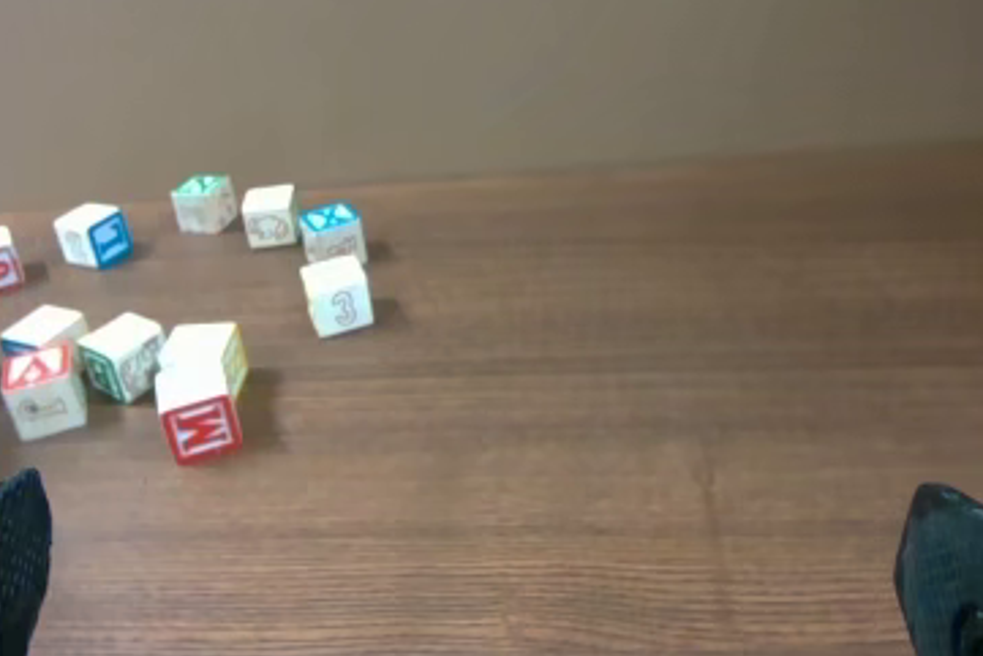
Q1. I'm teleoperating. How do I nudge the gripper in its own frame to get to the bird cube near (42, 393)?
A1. Left: 19.9 centimeters, down: 17.6 centimeters, forward: 25.7 centimeters.

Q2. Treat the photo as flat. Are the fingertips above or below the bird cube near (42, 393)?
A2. Below.

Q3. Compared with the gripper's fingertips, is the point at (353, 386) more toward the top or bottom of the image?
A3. Top.

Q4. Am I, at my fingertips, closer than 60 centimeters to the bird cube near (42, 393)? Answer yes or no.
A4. Yes.

